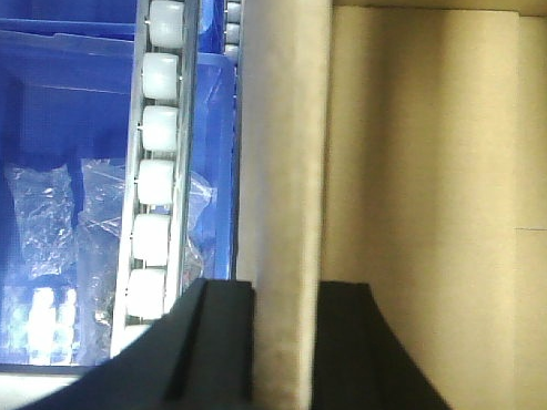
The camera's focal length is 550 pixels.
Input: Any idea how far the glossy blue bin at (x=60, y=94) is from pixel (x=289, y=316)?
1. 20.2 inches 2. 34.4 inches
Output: 2
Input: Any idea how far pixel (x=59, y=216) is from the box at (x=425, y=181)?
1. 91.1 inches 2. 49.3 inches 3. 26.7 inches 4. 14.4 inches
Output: 3
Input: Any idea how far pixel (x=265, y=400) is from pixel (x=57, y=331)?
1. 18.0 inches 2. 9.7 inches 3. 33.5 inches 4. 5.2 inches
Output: 3
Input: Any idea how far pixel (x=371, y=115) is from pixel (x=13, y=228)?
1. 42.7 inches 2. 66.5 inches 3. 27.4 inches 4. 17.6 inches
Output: 3
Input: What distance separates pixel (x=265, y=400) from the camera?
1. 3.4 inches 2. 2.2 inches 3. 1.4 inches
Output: 1
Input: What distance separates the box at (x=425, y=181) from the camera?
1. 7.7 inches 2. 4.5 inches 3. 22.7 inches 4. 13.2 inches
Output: 4
